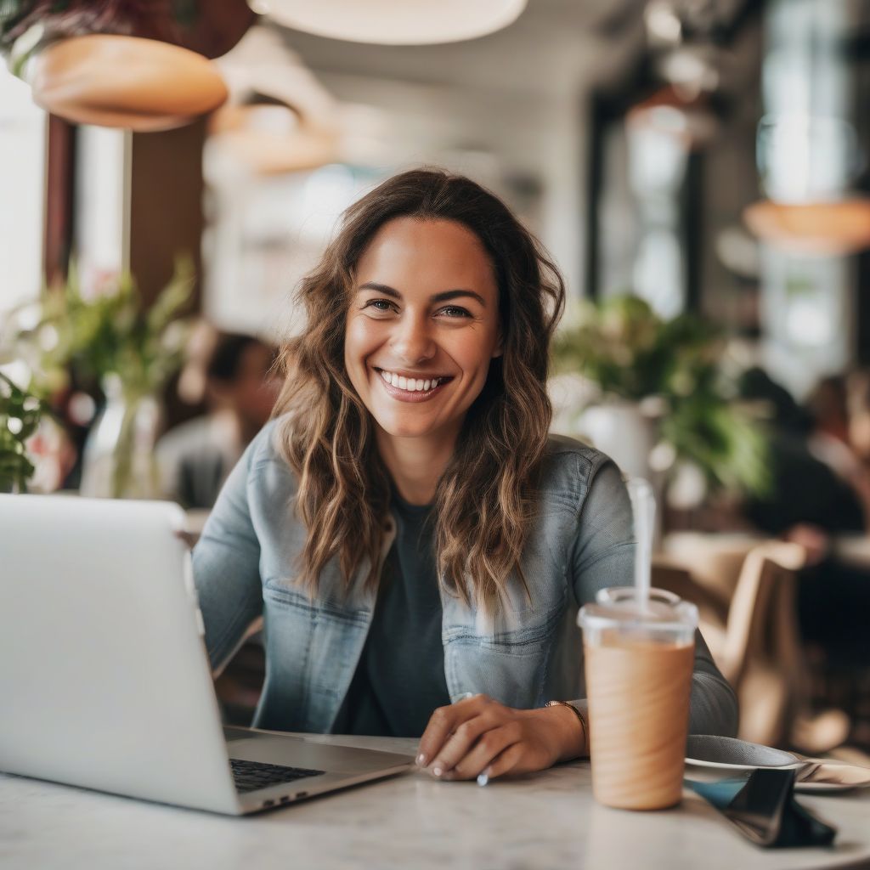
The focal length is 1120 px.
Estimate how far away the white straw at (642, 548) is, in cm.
88.1
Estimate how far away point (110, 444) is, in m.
3.168
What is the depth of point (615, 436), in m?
2.930
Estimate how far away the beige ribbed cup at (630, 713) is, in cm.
88.5
